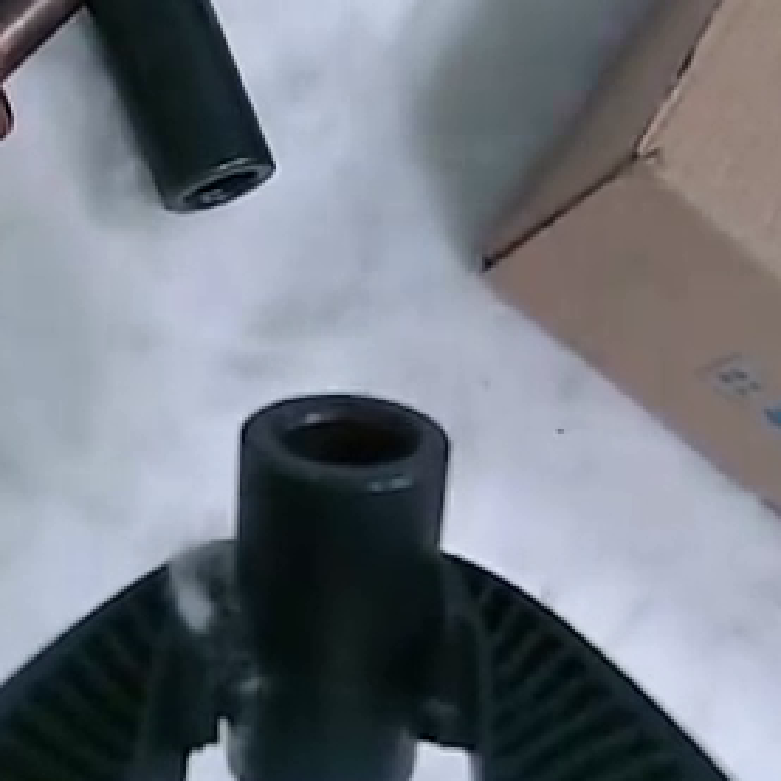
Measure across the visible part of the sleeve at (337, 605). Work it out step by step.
Real size ≈ 1.9 cm
Endpoints: (237, 599), (445, 613)
Size in pixels = sqrt((445 - 237)^2 + (613 - 599)^2) = 208 px
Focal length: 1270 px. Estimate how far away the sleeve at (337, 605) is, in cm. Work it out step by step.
Depth = focal length * real size / size in pixels = 1270 * 1.9 / 208 = 11.6 cm
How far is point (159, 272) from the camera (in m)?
0.19
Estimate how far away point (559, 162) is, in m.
0.20
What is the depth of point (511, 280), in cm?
19.8
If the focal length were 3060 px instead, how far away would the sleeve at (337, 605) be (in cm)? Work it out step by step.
Depth = focal length * real size / size in pixels = 3060 * 1.9 / 208 = 28.0 cm
